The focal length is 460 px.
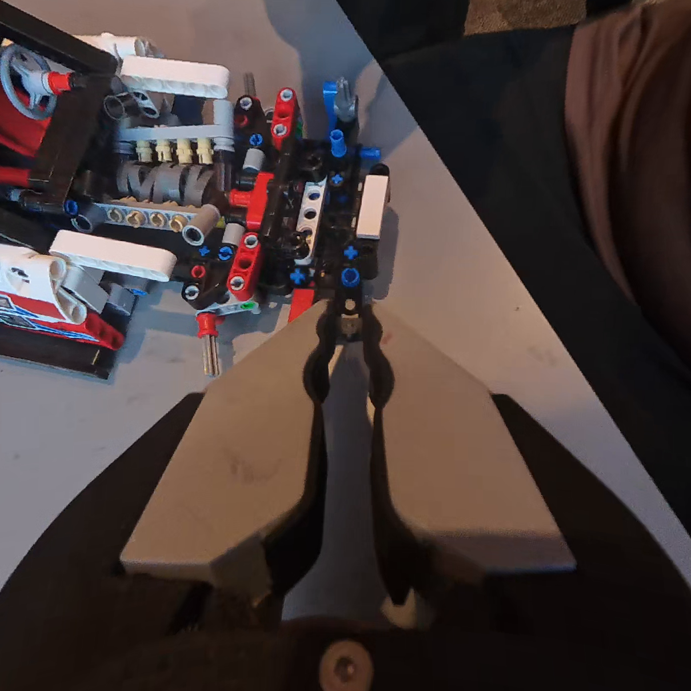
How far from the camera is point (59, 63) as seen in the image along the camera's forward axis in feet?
0.542

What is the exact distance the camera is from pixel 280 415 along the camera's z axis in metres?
0.089

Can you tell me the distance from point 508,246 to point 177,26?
21.0 centimetres

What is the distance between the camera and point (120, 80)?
0.535ft

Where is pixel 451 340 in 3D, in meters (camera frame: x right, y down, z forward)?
(0.040, -0.001, 0.171)

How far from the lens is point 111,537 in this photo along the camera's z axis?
67 millimetres

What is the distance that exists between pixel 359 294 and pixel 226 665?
0.118 metres

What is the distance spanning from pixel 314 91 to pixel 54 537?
0.681 feet

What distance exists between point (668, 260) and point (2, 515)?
303 mm

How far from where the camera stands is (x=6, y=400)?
18.3cm

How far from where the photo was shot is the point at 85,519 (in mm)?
70

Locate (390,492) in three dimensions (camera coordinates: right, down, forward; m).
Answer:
(0.007, 0.024, 0.074)

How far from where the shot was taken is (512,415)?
8.9cm

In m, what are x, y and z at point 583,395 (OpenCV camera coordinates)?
(0.083, 0.018, 0.160)

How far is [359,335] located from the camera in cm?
17.5

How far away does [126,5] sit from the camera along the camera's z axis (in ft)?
0.801
